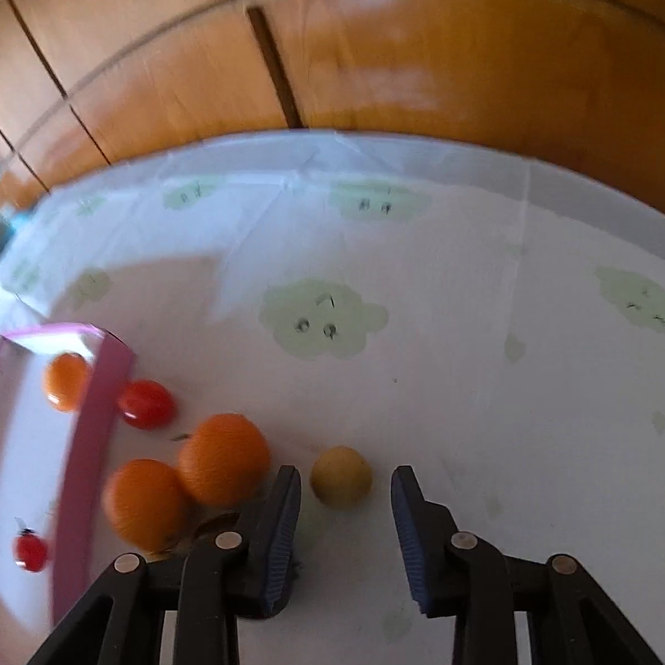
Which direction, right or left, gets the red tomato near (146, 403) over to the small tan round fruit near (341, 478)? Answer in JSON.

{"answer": "right"}

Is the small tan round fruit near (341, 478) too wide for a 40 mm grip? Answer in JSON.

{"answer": false}

